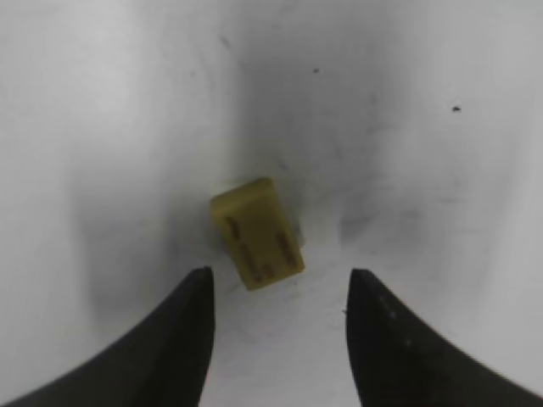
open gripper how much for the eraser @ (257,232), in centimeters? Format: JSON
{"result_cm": 2}
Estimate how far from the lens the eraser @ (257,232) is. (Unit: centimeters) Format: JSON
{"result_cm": 14}
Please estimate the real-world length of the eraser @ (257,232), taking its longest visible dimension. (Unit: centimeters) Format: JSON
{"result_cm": 4}
